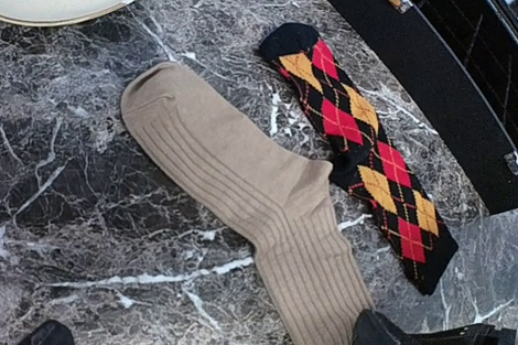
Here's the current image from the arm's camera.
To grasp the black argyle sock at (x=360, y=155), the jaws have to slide right.
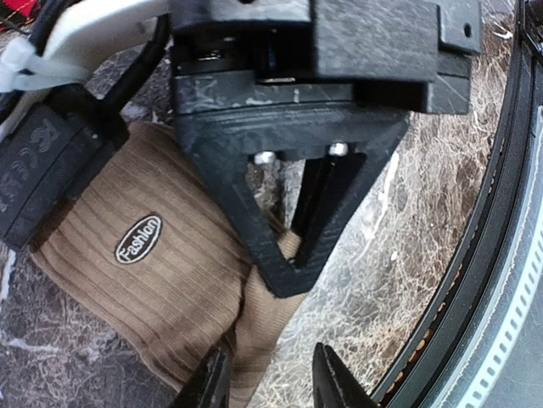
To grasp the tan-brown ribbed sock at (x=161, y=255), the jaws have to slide left.
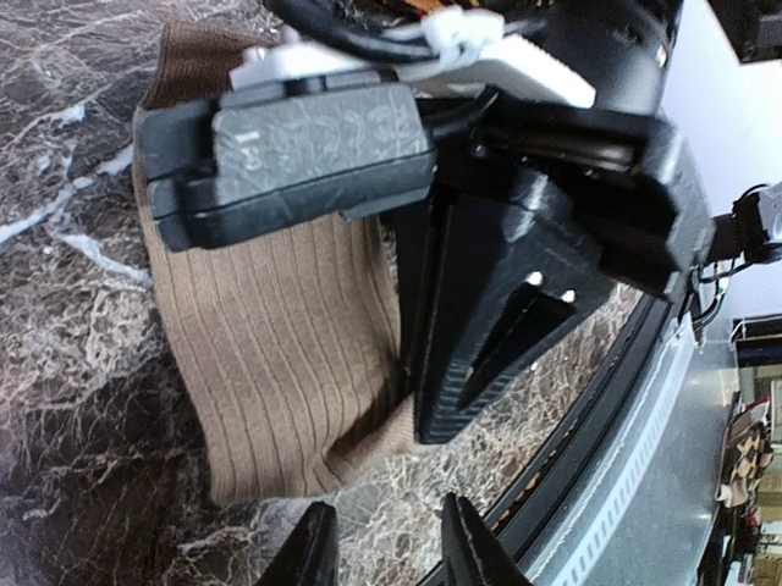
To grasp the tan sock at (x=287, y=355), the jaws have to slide left.
